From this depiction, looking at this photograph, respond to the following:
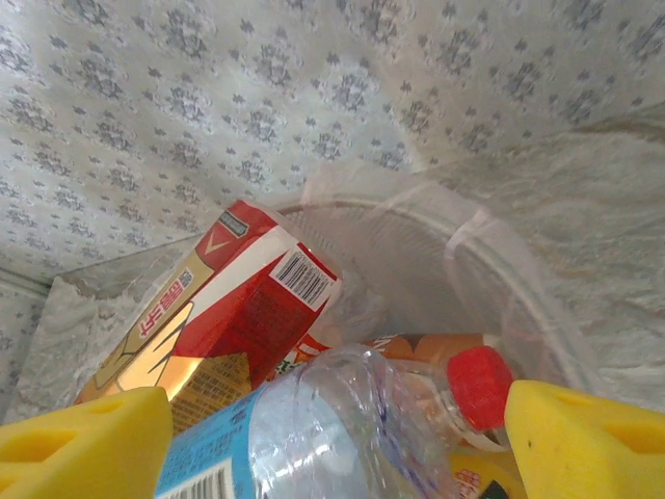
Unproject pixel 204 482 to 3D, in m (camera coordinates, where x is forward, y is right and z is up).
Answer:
(0.114, -0.037, -0.066)

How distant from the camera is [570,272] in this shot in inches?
16.52

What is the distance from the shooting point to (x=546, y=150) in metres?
0.492

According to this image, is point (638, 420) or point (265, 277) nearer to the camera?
point (638, 420)

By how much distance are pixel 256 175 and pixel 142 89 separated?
17.5 cm

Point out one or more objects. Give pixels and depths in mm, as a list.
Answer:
- red cap (480,388): 162 mm
- red-labelled pack (244,296): 184 mm
- blue label (220,441): 122 mm

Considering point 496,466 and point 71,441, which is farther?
point 496,466

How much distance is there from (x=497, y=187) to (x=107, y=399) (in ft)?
1.622

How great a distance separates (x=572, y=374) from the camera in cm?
14.5

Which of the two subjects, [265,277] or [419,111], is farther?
[419,111]

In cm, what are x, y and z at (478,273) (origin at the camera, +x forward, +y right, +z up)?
(18.4, 6.6, -1.1)

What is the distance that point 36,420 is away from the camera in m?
0.074

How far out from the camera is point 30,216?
25.53 inches

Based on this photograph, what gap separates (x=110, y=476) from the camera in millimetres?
71

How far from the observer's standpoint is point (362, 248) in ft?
0.819

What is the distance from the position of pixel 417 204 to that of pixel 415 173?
374 mm

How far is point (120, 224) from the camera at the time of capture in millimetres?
668

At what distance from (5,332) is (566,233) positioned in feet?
3.204
